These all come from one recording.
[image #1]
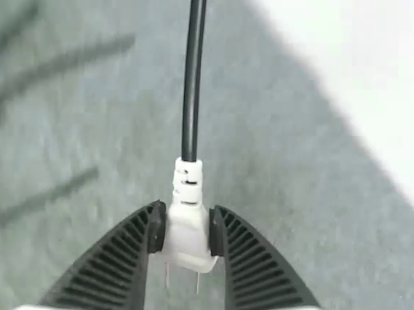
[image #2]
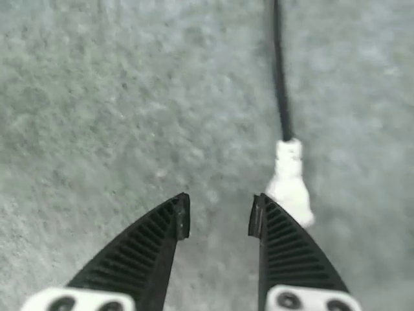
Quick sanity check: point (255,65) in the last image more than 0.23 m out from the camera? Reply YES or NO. NO
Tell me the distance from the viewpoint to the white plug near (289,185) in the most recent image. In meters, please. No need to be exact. I'd say 0.14 m.
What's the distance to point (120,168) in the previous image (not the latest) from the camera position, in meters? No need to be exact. It's about 0.31 m away.
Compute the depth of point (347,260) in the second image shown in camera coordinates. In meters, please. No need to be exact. Around 0.15 m.
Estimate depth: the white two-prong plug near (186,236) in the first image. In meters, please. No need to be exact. 0.12 m, roughly.
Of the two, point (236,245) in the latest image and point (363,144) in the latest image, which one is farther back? Point (236,245) in the latest image, by depth.
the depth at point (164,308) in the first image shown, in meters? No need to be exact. Depth: 0.32 m.
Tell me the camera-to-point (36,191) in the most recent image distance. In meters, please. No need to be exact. Looks like 0.17 m.
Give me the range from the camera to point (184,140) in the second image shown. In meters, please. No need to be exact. 0.14 m.
